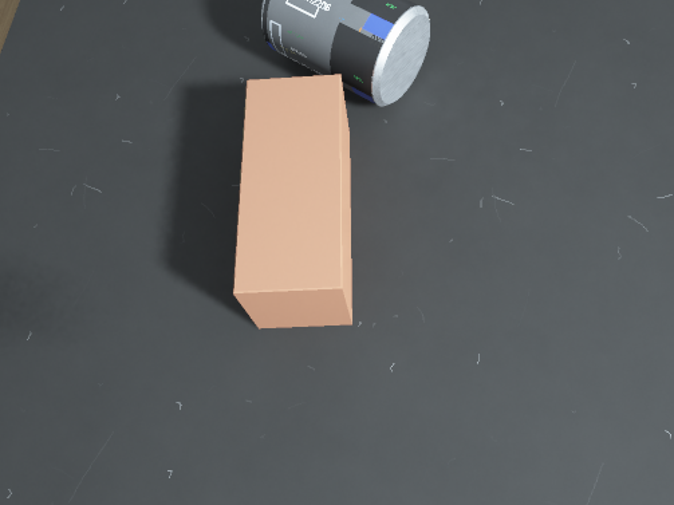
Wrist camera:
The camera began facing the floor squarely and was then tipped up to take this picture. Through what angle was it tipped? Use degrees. 27°.
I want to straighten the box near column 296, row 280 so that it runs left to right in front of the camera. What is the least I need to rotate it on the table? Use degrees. 90°.
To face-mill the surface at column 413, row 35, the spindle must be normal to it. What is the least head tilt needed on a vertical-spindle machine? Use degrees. 90°.
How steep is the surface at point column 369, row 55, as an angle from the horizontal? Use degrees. 50°.
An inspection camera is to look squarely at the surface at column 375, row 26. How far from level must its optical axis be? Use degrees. 70°.
